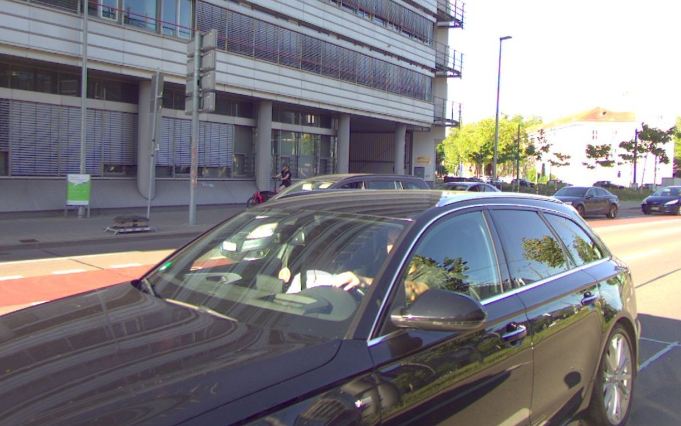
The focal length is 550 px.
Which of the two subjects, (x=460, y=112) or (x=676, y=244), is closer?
(x=676, y=244)

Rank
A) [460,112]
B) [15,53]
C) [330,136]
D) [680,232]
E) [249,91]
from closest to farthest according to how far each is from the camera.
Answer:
[15,53] < [680,232] < [249,91] < [330,136] < [460,112]

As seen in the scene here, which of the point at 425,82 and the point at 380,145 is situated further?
the point at 380,145

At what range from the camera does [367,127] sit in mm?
38841

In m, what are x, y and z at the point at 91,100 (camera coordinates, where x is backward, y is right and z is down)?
(-16.67, -7.96, -3.46)

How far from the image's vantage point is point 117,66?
53.5ft

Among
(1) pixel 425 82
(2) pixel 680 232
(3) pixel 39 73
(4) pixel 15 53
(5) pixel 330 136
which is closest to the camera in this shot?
(4) pixel 15 53

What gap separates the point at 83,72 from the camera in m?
14.9

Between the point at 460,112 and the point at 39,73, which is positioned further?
the point at 460,112

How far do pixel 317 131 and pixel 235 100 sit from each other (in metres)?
5.72

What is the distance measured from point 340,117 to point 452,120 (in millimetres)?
12220

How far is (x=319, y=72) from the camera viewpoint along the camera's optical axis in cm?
2462

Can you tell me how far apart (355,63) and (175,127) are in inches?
427

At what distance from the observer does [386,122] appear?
33.7 m

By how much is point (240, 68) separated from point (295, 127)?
523cm

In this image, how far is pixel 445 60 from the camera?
126 ft

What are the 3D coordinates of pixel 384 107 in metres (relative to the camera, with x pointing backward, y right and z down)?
(-29.55, 2.28, -5.36)

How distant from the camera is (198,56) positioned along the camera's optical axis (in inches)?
590

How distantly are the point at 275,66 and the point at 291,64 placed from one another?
3.16ft

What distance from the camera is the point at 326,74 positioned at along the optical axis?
25.0 meters

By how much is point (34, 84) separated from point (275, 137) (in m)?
11.3

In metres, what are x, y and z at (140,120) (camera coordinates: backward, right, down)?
(-17.90, -6.78, -3.00)

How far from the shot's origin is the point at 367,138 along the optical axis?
39.3 m
